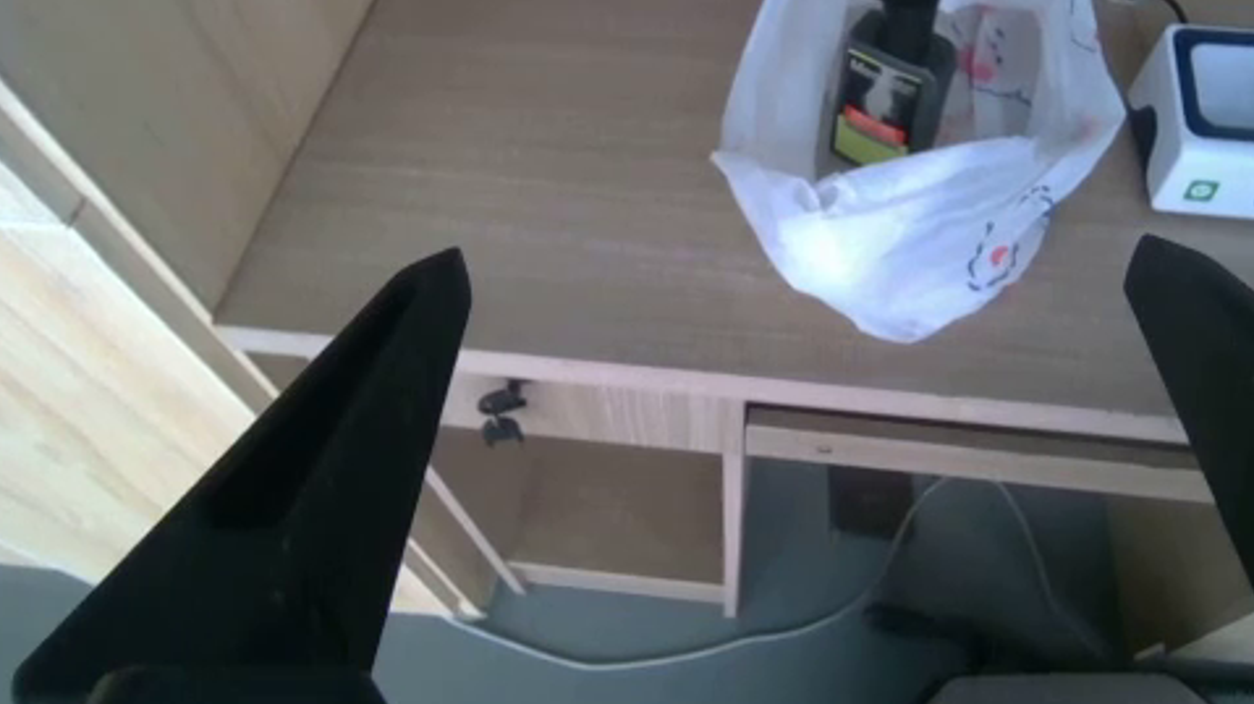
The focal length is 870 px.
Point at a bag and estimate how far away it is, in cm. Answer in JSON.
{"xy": [925, 213], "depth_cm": 43.6}
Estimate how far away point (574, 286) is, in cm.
52.5
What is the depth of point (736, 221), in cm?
55.5
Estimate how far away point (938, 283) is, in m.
0.467
